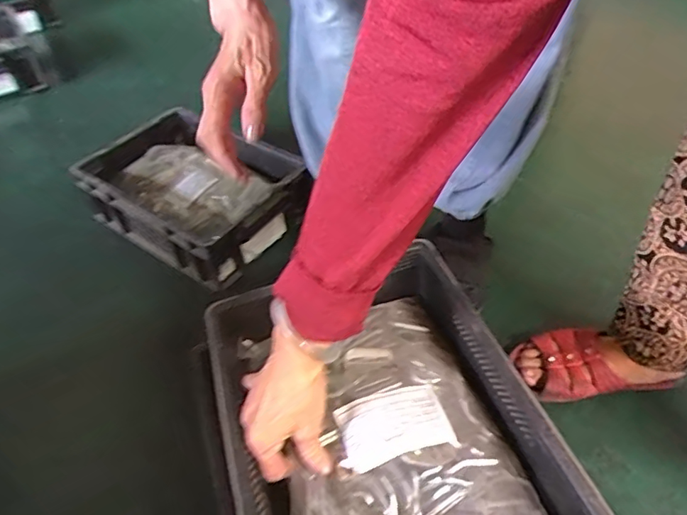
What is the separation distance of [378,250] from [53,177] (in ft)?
3.094

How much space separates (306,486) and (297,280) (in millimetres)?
194

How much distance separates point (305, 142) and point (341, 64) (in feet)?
0.520

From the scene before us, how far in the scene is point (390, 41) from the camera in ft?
0.772

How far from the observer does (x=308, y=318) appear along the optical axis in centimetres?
34.1

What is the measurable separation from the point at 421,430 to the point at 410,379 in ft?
0.204

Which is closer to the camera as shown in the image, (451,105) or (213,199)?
(451,105)

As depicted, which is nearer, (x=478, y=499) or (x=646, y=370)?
(x=478, y=499)

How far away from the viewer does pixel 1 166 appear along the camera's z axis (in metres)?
1.037

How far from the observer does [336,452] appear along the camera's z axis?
1.472 ft

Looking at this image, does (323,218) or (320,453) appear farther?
(320,453)

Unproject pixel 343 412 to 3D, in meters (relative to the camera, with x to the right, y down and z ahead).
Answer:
(0.000, 0.136, 0.451)

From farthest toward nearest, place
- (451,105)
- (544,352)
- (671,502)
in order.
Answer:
(544,352), (671,502), (451,105)

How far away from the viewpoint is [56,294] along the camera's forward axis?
827mm

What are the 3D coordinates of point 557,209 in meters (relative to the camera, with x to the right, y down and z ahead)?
(0.385, -0.086, 0.922)

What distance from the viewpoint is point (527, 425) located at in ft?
1.357

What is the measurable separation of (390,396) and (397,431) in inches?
1.36

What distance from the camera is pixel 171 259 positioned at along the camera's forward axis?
0.847 meters

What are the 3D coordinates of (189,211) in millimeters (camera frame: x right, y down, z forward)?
(-252, -75, 835)

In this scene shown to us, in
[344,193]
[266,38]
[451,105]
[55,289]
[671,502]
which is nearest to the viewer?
[451,105]

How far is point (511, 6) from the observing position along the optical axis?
8.13 inches

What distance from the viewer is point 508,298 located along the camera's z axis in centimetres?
84.8

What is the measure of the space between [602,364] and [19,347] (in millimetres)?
834
